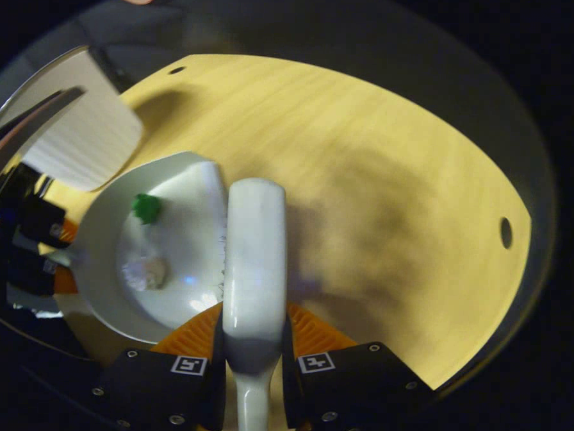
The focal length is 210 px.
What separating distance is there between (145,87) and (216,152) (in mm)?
420

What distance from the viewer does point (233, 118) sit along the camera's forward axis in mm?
267

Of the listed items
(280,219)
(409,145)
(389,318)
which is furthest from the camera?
(409,145)

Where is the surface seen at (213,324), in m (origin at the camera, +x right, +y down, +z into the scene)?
(-0.037, 0.068, 0.091)

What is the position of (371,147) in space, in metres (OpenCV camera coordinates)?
(0.115, -0.099, 0.241)

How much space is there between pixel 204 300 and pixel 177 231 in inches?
3.45

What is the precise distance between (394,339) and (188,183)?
11.92 inches

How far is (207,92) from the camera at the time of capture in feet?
0.983

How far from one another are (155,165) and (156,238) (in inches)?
3.92

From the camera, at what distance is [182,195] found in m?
0.209

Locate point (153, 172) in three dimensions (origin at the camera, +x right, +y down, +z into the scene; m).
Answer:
(-0.158, -0.060, 0.203)

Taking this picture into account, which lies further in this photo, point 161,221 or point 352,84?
point 352,84

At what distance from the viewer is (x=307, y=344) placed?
7.8 centimetres

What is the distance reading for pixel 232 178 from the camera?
0.220m

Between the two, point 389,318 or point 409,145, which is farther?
point 409,145

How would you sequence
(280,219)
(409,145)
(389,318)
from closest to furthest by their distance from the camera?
(280,219), (389,318), (409,145)

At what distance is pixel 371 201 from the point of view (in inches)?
8.34

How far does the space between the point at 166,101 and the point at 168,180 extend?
0.809 ft

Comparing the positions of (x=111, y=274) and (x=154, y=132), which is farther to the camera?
(x=154, y=132)

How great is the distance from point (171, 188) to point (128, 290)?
0.486 ft

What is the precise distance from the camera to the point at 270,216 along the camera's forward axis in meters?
0.113

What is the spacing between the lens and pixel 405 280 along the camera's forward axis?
0.179 m

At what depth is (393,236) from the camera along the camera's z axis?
7.74 inches
